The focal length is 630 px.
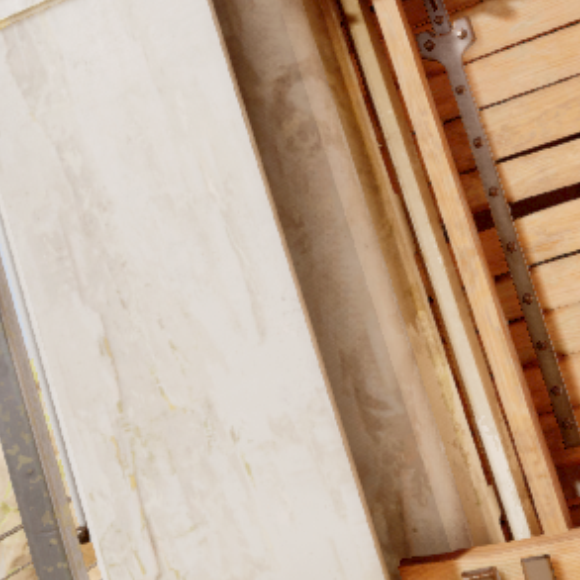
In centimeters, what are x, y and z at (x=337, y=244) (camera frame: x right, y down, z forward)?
(17, -17, 223)

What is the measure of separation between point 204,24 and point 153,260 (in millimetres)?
791

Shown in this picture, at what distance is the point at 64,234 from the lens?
2.34 m

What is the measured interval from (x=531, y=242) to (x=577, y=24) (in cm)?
79

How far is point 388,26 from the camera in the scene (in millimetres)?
2047

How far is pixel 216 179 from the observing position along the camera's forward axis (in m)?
2.10

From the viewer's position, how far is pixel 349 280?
2.24m

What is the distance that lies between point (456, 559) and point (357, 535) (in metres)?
0.37

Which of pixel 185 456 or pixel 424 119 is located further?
pixel 185 456

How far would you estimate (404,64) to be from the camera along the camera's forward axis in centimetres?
205

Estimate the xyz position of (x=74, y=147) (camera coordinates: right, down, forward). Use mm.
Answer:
(-718, -501, 2275)

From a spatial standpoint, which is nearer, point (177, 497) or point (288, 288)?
point (288, 288)

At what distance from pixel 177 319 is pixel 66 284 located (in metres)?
0.43

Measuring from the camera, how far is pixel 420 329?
2278 millimetres

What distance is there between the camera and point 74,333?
239cm

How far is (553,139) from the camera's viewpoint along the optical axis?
2.06 metres

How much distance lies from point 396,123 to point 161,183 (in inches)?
32.8

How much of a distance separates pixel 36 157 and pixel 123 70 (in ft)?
1.45

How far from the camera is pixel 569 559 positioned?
2077 mm

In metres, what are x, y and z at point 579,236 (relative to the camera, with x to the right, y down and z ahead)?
(1.01, -0.18, 2.09)
